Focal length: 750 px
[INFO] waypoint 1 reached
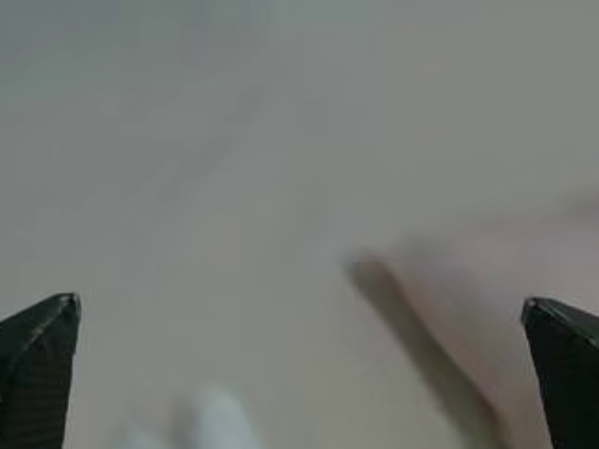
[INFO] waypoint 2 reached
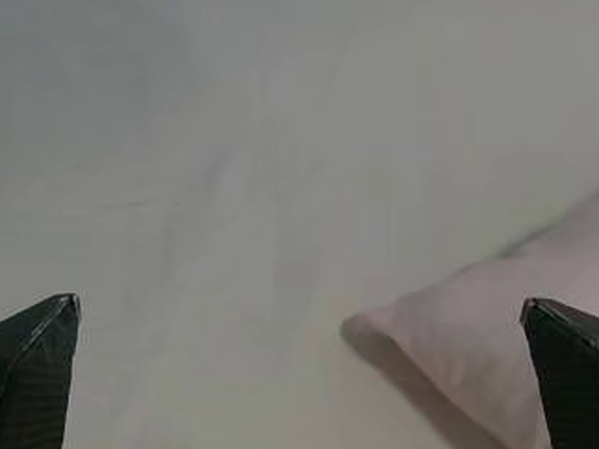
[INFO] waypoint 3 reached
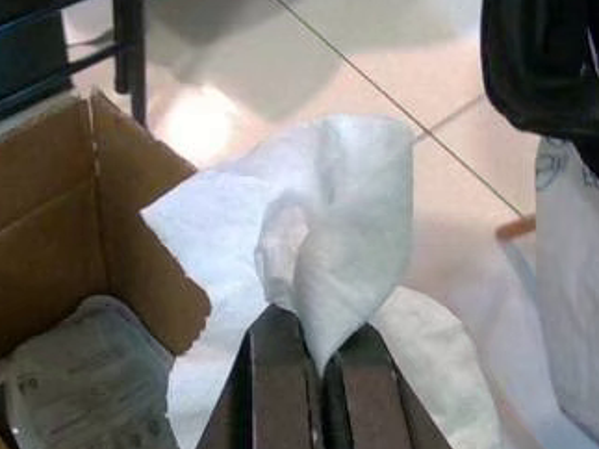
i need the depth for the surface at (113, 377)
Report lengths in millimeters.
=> 657 millimetres
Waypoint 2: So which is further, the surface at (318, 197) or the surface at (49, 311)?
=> the surface at (318, 197)
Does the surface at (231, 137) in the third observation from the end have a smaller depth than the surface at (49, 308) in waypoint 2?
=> no
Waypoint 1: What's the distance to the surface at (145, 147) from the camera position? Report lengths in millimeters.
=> 471 millimetres
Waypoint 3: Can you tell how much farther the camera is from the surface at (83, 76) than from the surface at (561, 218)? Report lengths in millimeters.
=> 327 millimetres
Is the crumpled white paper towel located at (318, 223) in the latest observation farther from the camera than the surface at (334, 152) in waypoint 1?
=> no
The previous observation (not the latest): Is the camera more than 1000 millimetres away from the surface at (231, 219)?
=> no
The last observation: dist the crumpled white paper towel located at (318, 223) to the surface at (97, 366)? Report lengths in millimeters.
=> 596 millimetres
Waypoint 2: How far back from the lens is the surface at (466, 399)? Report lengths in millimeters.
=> 327 millimetres
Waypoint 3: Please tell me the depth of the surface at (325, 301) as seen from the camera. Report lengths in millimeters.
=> 92 millimetres
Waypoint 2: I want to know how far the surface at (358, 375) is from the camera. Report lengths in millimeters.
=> 405 millimetres
